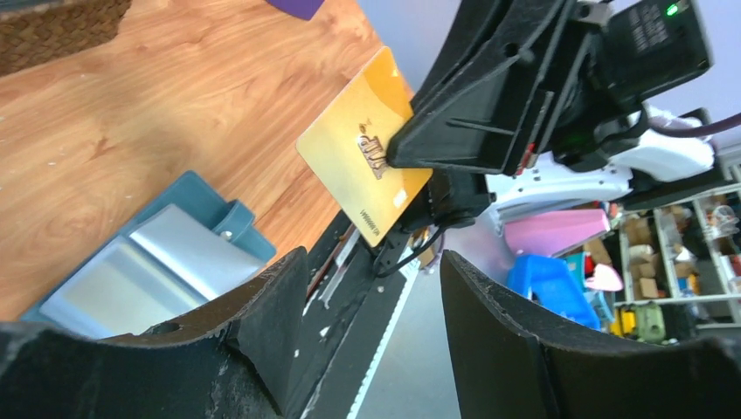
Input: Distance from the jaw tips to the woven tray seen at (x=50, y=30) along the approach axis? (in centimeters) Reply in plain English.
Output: In the pointing direction, the distance still to close between the jaws and the woven tray is 17.8 centimeters.
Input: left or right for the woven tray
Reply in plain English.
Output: Relative to the end effector, the woven tray falls on the left.
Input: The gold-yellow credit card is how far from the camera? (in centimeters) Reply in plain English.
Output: Relative to the camera, the gold-yellow credit card sits at a depth of 14.8 centimeters.
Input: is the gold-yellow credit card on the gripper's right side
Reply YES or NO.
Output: NO
